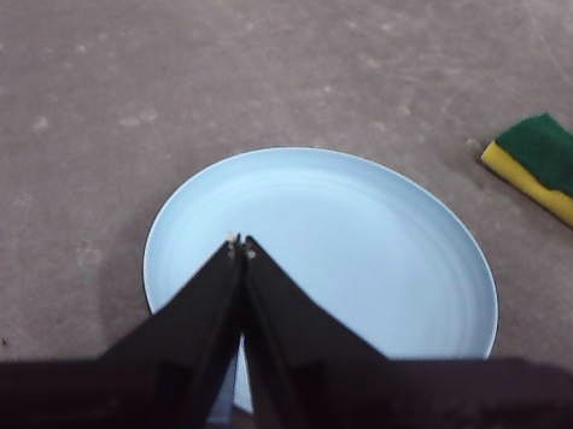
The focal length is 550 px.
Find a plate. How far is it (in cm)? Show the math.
Pixel: (374, 248)
Opposite edges: (158, 214), (493, 280)
Span in the image = sqrt((493 - 158)**2 + (280 - 214)**2) = 341 px
True span ~ 20.6 cm
Distance from the camera = focal length * true span / span in the image = 550 * 20.6 / 341 = 33.2 cm
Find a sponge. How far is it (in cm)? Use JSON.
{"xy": [538, 156], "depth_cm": 41.0}
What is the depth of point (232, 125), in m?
0.464
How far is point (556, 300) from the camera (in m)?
0.345
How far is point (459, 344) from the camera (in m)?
0.306
